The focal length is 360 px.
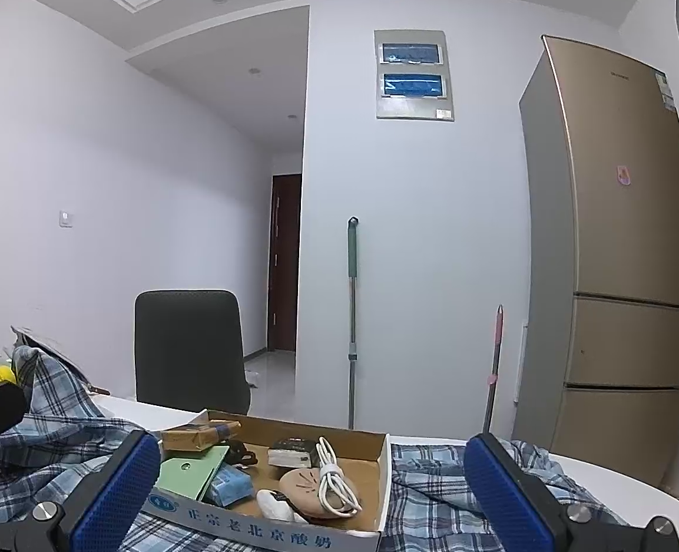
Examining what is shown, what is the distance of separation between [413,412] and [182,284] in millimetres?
2100

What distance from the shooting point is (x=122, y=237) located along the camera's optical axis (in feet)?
6.642

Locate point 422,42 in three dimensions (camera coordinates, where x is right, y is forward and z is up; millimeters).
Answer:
(403, 1408, 1105)

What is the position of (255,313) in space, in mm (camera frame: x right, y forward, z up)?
(-962, 4055, -423)

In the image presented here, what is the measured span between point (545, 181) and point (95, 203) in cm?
224.2

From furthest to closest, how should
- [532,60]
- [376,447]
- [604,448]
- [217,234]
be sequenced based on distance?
[217,234], [532,60], [604,448], [376,447]

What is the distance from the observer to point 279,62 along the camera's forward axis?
2.241m

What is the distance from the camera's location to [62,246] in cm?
153.6

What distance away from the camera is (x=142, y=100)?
6.768ft

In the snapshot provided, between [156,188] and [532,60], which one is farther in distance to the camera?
[156,188]

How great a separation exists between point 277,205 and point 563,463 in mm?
4290

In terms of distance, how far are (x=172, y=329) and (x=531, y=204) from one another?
139.4cm

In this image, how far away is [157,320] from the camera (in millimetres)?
1042

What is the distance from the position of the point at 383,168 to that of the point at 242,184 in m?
2.582

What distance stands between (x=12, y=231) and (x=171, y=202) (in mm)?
1381

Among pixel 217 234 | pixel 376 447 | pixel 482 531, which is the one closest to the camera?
pixel 482 531

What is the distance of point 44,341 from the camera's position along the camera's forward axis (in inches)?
19.61

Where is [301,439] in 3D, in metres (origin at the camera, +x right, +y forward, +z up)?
(-0.044, 0.407, -0.197)

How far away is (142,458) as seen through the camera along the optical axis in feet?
0.266

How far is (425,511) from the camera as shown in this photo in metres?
0.303

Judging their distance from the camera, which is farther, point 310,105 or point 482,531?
point 310,105

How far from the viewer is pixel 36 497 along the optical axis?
8.07 inches

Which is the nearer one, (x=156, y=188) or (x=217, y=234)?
(x=156, y=188)
